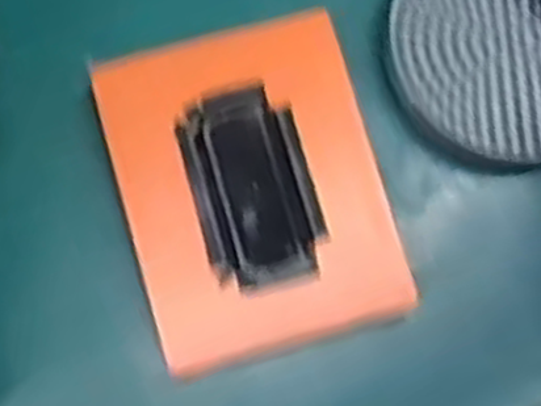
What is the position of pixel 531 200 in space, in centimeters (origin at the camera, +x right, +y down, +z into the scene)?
(12.3, -0.1, 48.0)

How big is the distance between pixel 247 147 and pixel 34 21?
4.32 inches

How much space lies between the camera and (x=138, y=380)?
463 mm

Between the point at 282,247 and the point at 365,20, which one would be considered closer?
the point at 282,247

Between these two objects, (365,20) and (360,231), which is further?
(365,20)

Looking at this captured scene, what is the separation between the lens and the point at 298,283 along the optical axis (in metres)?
0.429

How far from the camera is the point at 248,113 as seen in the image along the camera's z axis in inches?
17.67

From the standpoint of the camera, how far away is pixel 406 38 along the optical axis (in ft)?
1.518

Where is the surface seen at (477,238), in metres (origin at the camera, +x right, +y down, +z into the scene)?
(0.094, 0.016, 0.462)

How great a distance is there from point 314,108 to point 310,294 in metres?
0.082

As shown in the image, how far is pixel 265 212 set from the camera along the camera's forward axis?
17.49 inches

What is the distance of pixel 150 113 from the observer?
1.439ft

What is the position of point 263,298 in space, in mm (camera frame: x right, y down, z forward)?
(-3, 40, 427)

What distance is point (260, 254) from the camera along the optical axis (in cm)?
44.2

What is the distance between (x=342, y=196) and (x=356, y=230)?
16 mm

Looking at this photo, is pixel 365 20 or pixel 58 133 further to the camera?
pixel 365 20

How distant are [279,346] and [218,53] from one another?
0.131 m

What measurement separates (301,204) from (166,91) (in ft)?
0.252

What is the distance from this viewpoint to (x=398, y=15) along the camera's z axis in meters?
0.463

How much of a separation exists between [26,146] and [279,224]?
119 millimetres

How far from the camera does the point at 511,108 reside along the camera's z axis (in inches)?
18.10
